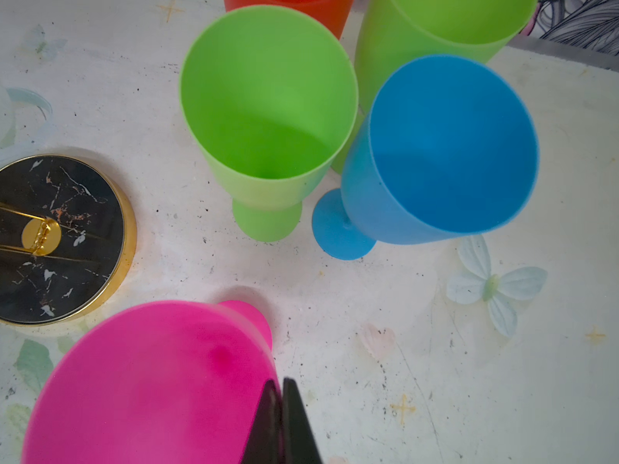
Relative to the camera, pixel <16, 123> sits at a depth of 9.9 in.
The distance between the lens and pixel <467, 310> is 11.7 in.
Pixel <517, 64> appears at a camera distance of 14.5 in.
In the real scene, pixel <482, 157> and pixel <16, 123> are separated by 16.8 in, point to point.
